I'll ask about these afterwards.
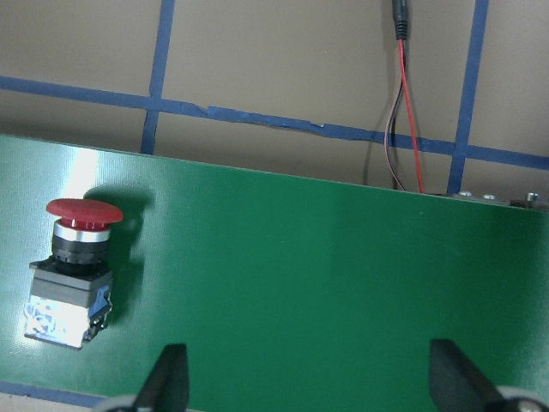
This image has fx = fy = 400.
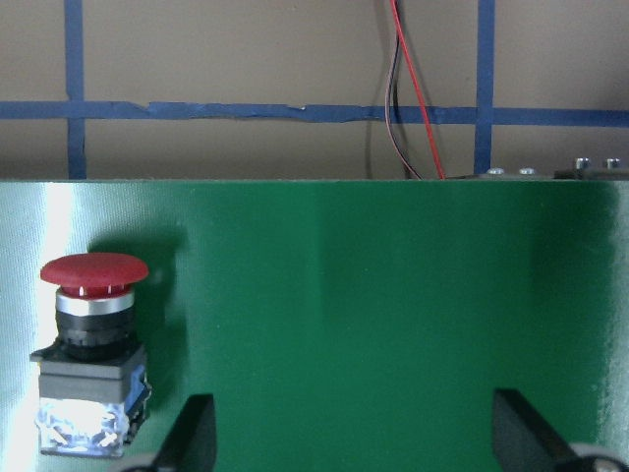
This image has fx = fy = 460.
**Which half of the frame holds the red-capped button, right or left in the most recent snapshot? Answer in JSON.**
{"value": "left"}

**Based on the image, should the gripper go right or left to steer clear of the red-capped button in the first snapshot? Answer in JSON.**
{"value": "right"}

